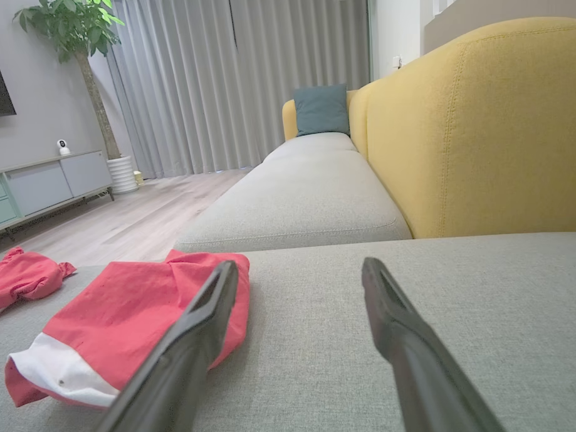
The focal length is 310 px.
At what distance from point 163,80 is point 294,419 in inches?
167.21

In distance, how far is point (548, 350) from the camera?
222 mm

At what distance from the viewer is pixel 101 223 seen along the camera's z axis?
93.22 inches

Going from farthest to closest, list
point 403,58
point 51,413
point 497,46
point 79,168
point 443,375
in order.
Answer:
point 79,168 → point 403,58 → point 497,46 → point 51,413 → point 443,375

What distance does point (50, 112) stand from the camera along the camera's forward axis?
2.949 metres

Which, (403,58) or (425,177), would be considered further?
(403,58)

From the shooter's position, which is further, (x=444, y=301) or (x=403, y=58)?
(x=403, y=58)

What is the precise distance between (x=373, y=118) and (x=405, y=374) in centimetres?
136.7

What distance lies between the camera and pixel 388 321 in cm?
7.8

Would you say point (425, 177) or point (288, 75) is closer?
point (425, 177)

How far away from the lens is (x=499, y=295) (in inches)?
11.56

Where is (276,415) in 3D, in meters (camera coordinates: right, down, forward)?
(-0.008, 0.142, 0.207)

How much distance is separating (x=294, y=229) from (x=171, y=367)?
2.004 ft

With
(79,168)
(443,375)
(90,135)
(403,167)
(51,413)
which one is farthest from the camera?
(90,135)

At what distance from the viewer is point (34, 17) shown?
278.6 cm

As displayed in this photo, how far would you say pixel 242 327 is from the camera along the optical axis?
266 mm

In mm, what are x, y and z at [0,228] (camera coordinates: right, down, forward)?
(-1907, 81, 2034)

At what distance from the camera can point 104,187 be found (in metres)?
3.030

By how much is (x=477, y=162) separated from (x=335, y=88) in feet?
8.096

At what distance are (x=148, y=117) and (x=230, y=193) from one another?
137.51 inches

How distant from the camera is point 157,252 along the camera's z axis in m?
1.616

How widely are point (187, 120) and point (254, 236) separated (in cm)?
362.8

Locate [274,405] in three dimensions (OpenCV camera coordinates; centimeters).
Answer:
(-1.0, 13.9, 21.5)
